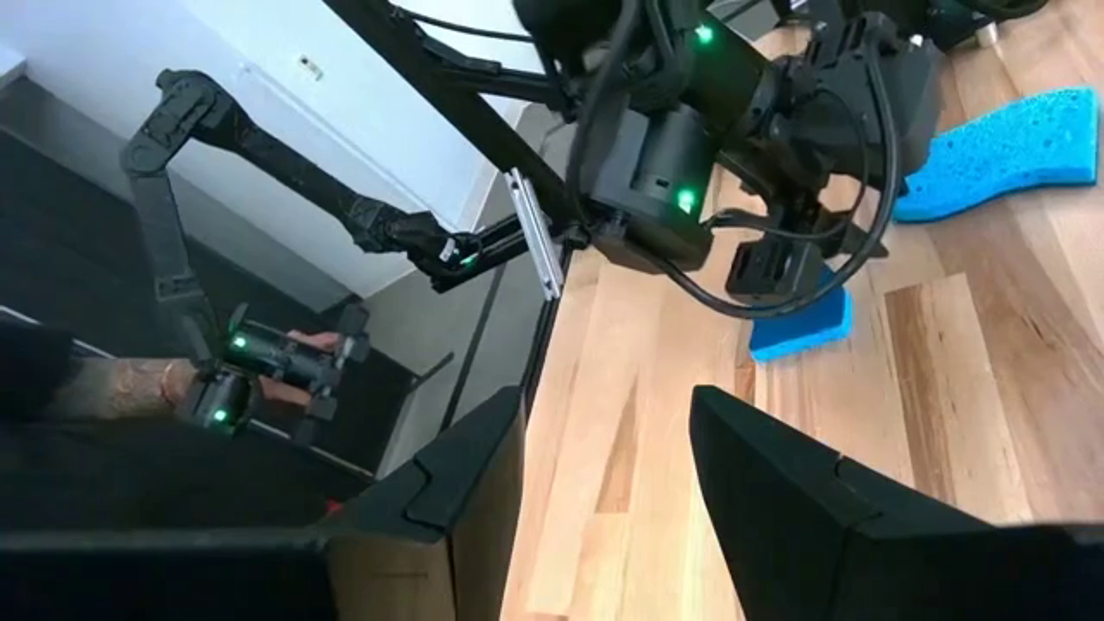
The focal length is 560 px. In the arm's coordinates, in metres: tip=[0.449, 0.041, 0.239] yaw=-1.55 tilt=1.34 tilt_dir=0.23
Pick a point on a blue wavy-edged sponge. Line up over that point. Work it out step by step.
Blue wavy-edged sponge: at (1025, 147)
Going straight down, the gripper lands: below the image
Offset right in the image: about 0.170 m
Offset up in the image: about 0.246 m
Image right, in the arm's axes = (cos(yaw), sin(yaw)) = (cos(-1.55), sin(-1.55)) = (0.021, -1.000)
Image up, in the arm's axes = (-sin(yaw), cos(yaw)) = (1.000, 0.021)
Move = offset right * image right + offset up * image up = 0.170 * (0.021, -1.000) + 0.246 * (1.000, 0.021) = (0.250, -0.165) m
Goal = tip + move = (0.449, 0.041) + (0.250, -0.165) = (0.699, -0.124) m
Distance to move = sqrt(0.250^2 + (-0.165)^2) = 0.300 m
Lined up before moving (within 0.02 m)? 0.300 >= 0.02, so no
